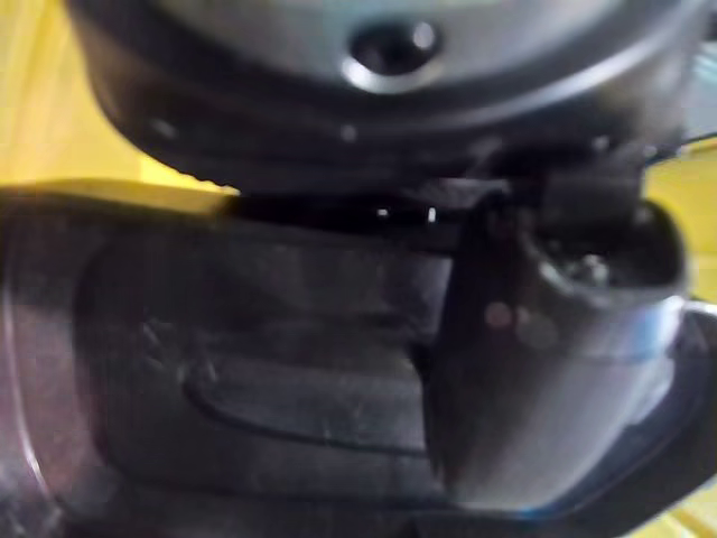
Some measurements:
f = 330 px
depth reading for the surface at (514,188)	48 mm.
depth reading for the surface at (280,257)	85 mm.
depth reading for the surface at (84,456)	108 mm.
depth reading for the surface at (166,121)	46 mm.
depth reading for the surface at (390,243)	84 mm.
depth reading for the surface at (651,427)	137 mm.
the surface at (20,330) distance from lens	94 mm.
